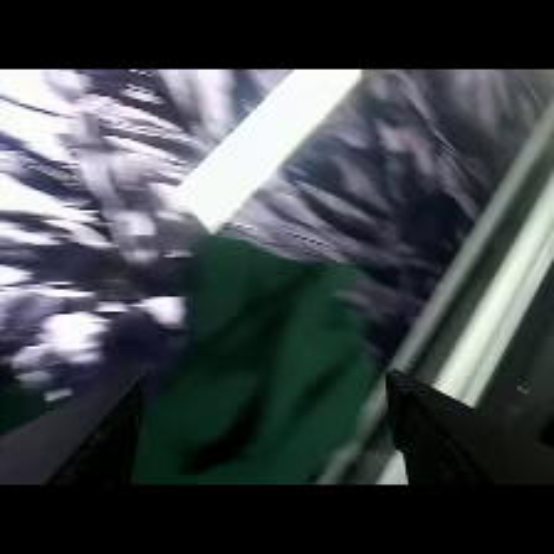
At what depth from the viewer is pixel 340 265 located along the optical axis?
440 mm

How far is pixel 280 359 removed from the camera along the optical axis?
0.408m

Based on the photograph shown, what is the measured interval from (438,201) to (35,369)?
344 mm

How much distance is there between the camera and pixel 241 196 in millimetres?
401

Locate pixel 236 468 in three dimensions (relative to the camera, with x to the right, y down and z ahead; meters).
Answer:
(-0.015, 0.118, 0.384)

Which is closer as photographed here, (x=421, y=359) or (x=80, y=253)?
(x=80, y=253)

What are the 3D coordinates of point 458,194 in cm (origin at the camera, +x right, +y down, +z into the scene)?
(17.2, -8.0, 51.2)

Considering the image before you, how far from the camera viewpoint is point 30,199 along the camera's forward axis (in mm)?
332

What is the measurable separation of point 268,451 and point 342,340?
0.098m

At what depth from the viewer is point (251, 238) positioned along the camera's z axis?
405 mm

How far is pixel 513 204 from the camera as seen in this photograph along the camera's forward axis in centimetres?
54.1

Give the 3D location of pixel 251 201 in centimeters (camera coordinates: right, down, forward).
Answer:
(-0.5, -5.8, 40.5)

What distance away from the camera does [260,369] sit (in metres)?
0.399

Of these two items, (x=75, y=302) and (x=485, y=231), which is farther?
(x=485, y=231)

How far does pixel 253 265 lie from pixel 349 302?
0.283 feet

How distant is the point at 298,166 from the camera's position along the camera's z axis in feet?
1.402

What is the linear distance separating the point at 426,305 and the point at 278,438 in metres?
0.172

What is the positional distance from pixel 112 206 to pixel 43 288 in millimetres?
64

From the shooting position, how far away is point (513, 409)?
0.512 m

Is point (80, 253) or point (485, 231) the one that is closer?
point (80, 253)

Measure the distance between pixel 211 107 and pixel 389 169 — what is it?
0.519ft
